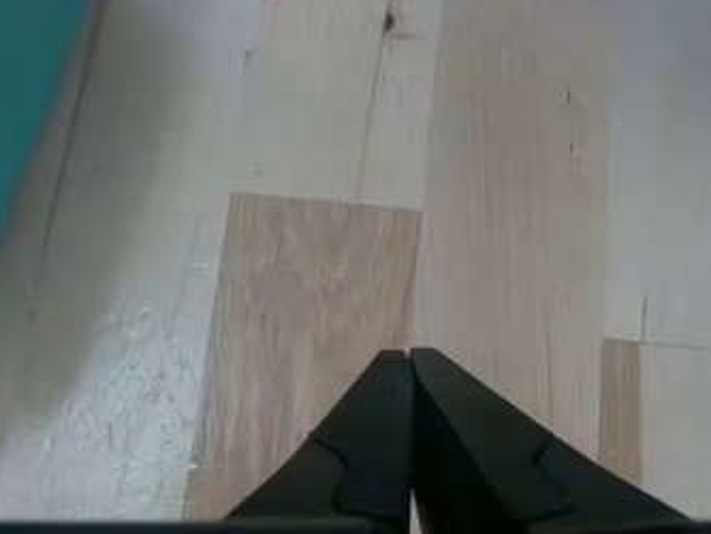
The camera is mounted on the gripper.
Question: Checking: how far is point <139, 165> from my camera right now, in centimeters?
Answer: Its depth is about 17.0 cm.

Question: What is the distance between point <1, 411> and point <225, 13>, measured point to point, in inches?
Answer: It comes to 4.4 in.

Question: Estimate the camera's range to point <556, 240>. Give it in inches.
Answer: Estimated at 6.4 in.

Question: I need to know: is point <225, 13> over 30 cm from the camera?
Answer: No.

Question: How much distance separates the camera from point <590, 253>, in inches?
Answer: Roughly 6.4 in from the viewpoint.

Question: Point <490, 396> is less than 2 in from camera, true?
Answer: No.

